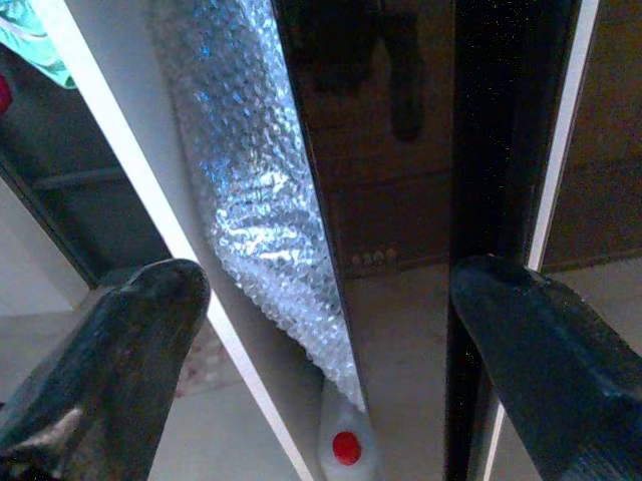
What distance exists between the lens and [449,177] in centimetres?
11.9

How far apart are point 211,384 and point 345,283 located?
0.91 metres

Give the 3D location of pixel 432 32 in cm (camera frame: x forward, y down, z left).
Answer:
(10.1, -5.1, -2.8)

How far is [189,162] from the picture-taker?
297 mm

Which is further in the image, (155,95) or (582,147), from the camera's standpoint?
(155,95)

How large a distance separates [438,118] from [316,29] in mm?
42

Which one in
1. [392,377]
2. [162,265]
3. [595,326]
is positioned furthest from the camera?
[392,377]

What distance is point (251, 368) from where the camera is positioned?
41.4 cm

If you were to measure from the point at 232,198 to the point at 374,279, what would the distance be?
0.18 metres

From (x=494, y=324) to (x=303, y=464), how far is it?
551 mm

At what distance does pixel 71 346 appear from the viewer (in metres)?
0.06

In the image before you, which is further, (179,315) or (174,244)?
(174,244)

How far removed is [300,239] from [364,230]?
0.15 metres

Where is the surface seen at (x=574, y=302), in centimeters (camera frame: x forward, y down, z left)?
(6.9, 1.1, -4.3)

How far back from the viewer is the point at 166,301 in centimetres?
7.8

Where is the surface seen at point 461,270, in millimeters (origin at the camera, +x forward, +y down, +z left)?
(95, 8, -33)

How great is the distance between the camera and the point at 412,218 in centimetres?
11.6

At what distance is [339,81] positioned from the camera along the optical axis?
9.2cm

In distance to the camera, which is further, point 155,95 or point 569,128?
point 155,95

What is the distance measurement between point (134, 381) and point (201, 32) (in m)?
0.24

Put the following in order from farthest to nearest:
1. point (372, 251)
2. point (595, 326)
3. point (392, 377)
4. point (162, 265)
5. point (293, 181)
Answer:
point (293, 181) → point (392, 377) → point (372, 251) → point (162, 265) → point (595, 326)

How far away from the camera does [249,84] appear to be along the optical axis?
0.820 ft

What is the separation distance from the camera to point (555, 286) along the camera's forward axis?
0.07 metres
